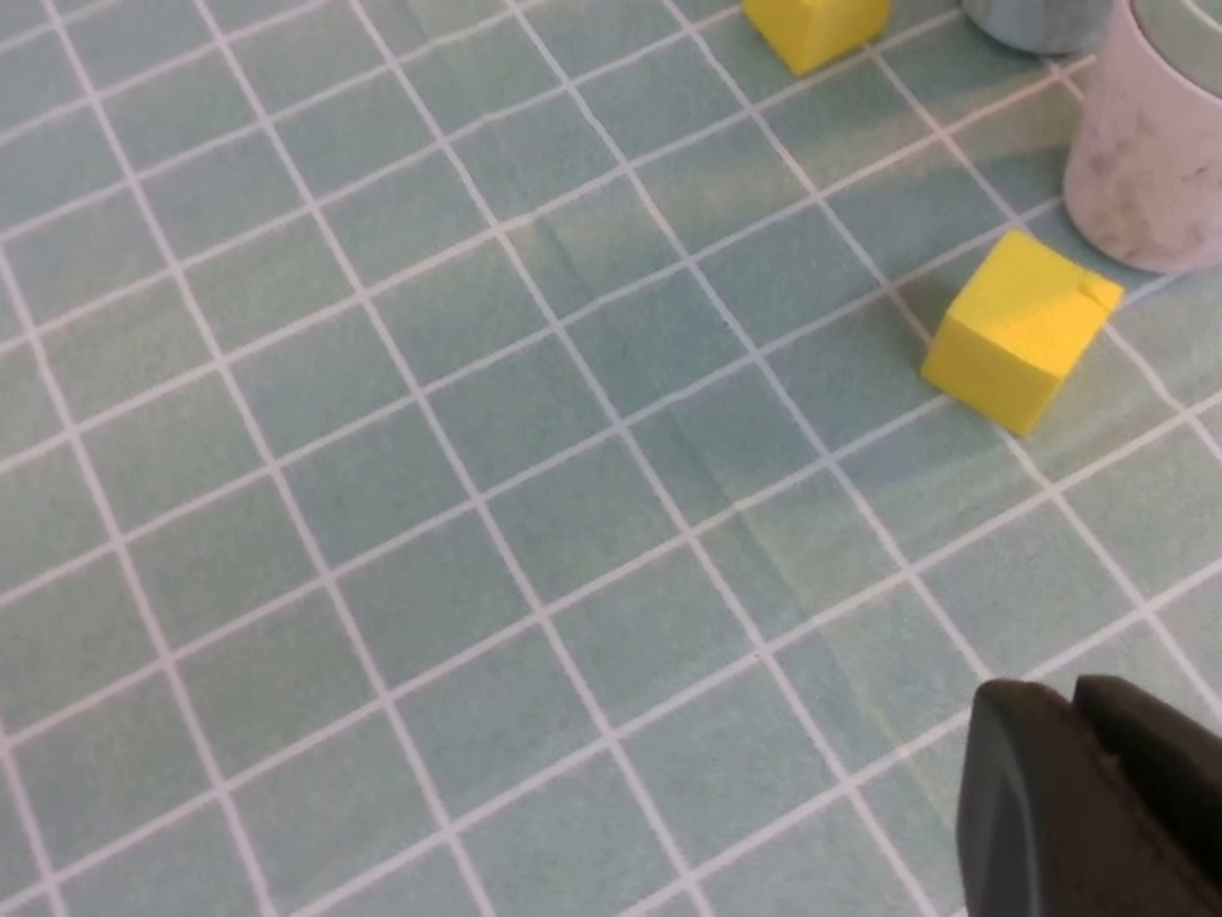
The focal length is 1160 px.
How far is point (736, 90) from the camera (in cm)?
39.6
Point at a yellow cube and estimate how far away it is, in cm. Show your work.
Position in the image: (1016, 331)
Endpoints: (967, 404), (1065, 258)
Apparent size = √((1065 − 967)² + (404 − 258)²) = 176 px
Actual size ≈ 4.7 cm
Distance = focal length × actual size ÷ apparent size = 1160 × 4.7 ÷ 176 = 31.0 cm
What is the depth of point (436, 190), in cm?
38.2
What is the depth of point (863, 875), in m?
0.29
